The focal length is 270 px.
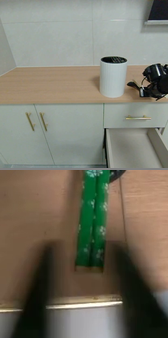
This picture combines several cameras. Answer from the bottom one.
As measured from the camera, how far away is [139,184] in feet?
0.560

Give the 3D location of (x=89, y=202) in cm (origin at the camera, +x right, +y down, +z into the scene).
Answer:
(0.3, -2.8, 14.3)

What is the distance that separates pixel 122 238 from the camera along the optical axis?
162 millimetres

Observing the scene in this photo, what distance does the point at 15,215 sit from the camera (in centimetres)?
15.7

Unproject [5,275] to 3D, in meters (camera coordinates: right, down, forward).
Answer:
(-0.046, 0.013, 0.152)

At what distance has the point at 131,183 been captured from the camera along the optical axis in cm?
17.0

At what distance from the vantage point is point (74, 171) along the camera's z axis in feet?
0.541

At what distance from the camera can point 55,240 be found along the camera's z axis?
15.8cm

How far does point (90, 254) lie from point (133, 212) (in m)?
0.049

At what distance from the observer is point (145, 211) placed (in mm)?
168

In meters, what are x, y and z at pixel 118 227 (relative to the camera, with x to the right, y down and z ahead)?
(0.020, -0.016, 0.163)

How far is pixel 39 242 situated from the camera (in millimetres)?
157

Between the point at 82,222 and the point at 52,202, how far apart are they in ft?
0.110

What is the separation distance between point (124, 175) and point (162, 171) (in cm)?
2.5

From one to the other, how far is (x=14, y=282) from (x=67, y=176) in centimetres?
7.2

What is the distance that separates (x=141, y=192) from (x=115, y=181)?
1.8 cm

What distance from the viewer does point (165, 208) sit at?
0.557 feet
